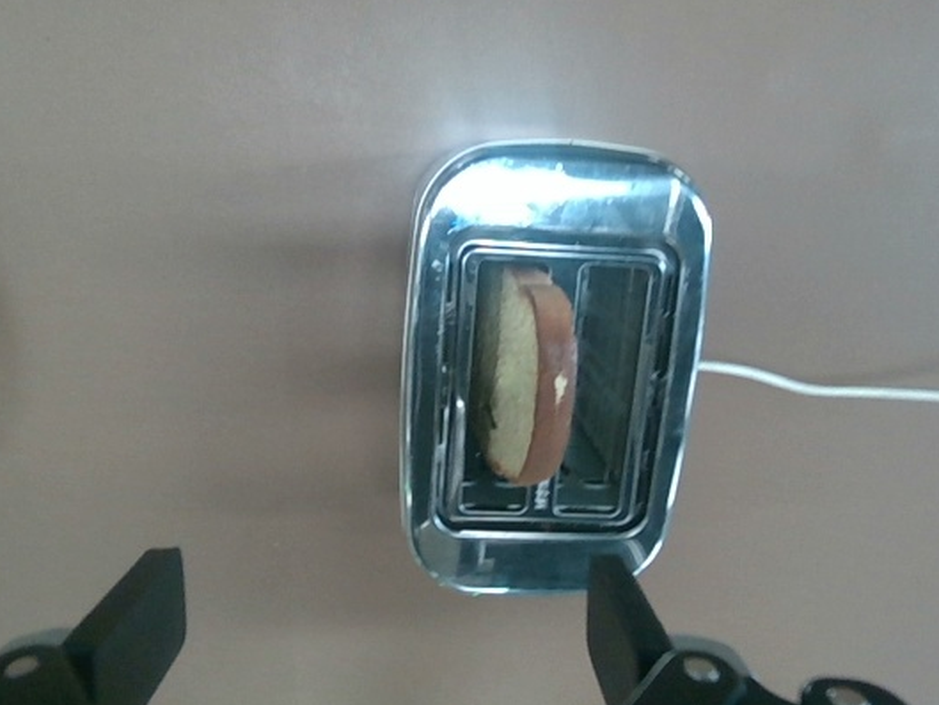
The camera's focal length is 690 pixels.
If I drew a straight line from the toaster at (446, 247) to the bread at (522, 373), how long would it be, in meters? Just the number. 0.073
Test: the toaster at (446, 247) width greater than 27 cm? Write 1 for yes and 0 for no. 0
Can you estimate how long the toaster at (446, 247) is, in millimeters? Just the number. 247
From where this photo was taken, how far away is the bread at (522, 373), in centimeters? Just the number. 33.2
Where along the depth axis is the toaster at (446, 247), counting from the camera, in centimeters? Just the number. 34.3
